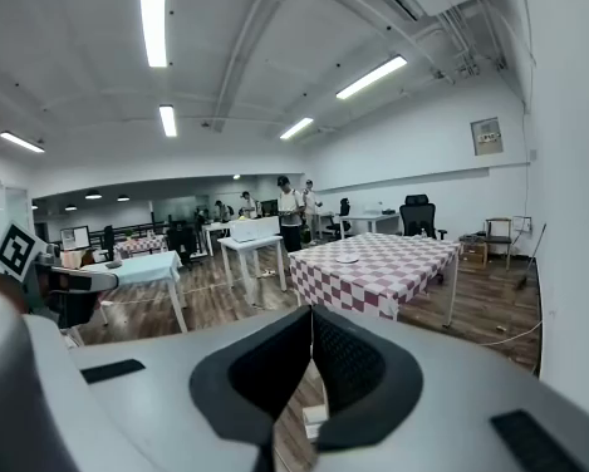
**What distance separates the spot at pixel [333, 288] from the spot at pixel [286, 67] in metres? Reply in plain English.**
About 3.30 metres.

**Is the spot at pixel [286, 67] nearer the camera than the spot at pixel [342, 138], or is it the reverse? Reply in plain English.**
The spot at pixel [286, 67], it seems.

**Report the depth value at the spot at pixel [351, 128]. (in metres) Reply in plain English.**
I'd say 3.99 metres.

**What distance separates the spot at pixel [422, 185] from the camera in metres? Reply in plain English.**
2.98 metres from the camera.

**Checking: how far is the spot at pixel [187, 136] from my camera right now in metres? Reply in plain English.**
Close to 3.94 metres.

**What's the range from the camera to the spot at pixel [333, 288] in metres? Reply in plain English.**
Close to 1.08 metres.

**Guess how far the spot at pixel [406, 299] is from the lens. (in metres) Reply in plain English.**
Roughly 0.77 metres.

